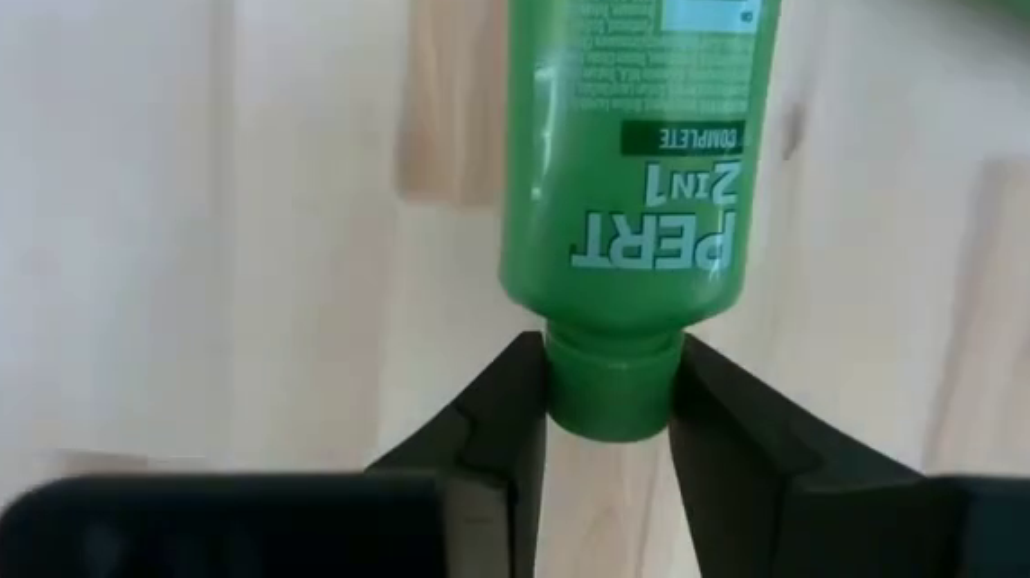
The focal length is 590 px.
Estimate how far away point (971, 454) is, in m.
0.166
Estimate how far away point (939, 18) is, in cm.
14.6
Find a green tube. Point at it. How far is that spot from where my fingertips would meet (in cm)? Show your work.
Where the fingertips would meet: pixel (608, 357), depth ≈ 10.9 cm
Green tube: pixel (645, 4), depth ≈ 7.0 cm
Ahead = object depth - fingertip depth = 7.0 - 10.9 = -3.9 cm
Right of the fingertips ≈ 0.1 cm
Down from the fingertips ≈ -4.9 cm
Straight-line distance = √(ahead² + right² + down²) = √((-3.9)² + 0.1² + (-4.9)²) = 6.3 cm
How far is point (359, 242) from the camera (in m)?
0.152
